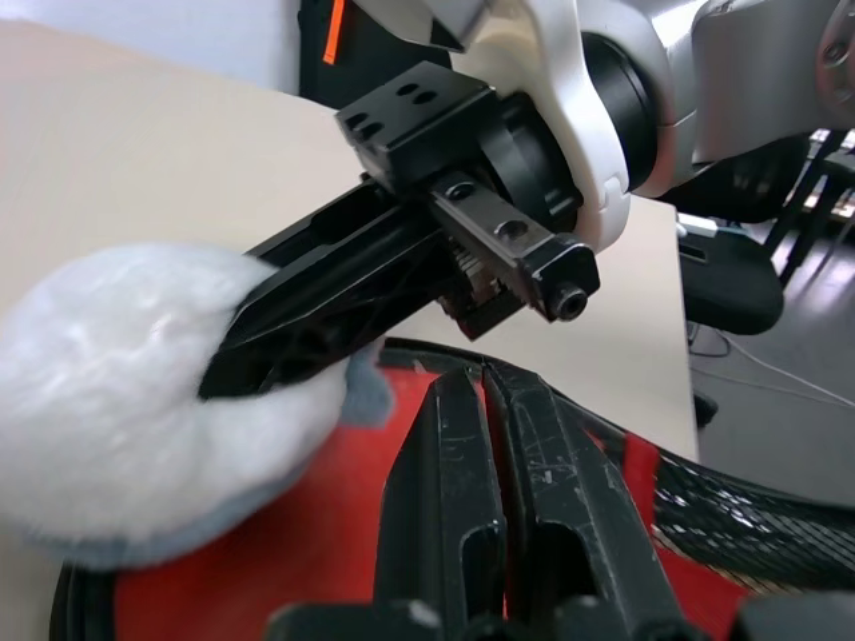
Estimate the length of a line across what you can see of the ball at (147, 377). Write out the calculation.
True span ~ 6.5 cm
Edges: (68, 263), (245, 517)
Span in pixels = sqrt((245 - 68)**2 + (517 - 263)**2) = 310 px
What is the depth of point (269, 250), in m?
0.138
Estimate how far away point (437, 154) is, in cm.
11.7
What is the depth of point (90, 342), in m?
0.095
